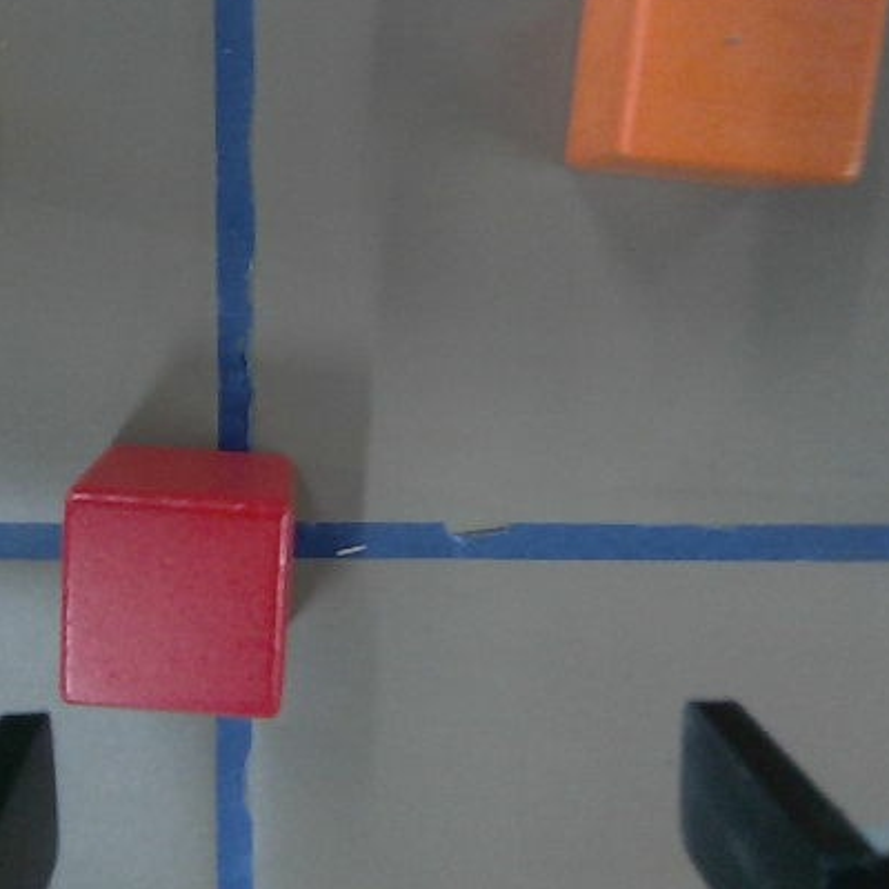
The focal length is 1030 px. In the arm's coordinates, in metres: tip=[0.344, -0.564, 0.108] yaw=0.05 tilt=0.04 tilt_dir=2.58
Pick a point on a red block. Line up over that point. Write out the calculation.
Red block: pixel (178, 536)
Where the gripper would land: (348, 552)
Offset right in the image ≈ -0.037 m
Offset up in the image ≈ 0.017 m
Image right, in the arm's axes = (cos(yaw), sin(yaw)) = (cos(0.05), sin(0.05)) = (0.999, 0.050)
Image up, in the arm's axes = (-sin(yaw), cos(yaw)) = (-0.050, 0.999)
Move = offset right × image right + offset up × image up = -0.037 × (0.999, 0.050) + 0.017 × (-0.050, 0.999) = (-0.038, 0.015) m
Target = tip + move = (0.344, -0.564) + (-0.038, 0.015) = (0.306, -0.549) m
Length of the move = √((-0.038)² + 0.015²) = 0.041 m
Lined up before the move (within 0.02 m)? 0.041 ≥ 0.02, so no
